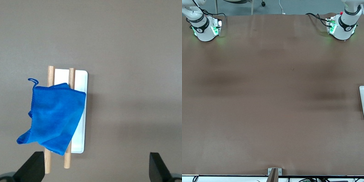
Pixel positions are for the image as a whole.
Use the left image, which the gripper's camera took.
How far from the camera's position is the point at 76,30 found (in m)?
0.523

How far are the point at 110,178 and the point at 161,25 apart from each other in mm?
485

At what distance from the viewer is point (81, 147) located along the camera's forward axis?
520 mm

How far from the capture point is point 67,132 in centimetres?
40.5

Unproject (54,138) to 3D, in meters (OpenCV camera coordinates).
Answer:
(-0.079, 0.102, 0.389)

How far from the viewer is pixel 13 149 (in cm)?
54.0

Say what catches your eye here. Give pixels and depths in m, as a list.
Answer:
- towel (54,114): 0.363 m

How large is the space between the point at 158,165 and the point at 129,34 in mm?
457

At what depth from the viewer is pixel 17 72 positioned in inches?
21.02

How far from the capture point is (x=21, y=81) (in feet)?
1.753

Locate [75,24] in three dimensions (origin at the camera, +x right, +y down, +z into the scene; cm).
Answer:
(-4.3, -18.9, 52.3)

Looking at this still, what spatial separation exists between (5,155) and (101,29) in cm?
46.2

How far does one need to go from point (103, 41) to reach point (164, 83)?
0.719ft

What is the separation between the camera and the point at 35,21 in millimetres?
528

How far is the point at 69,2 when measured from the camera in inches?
20.55
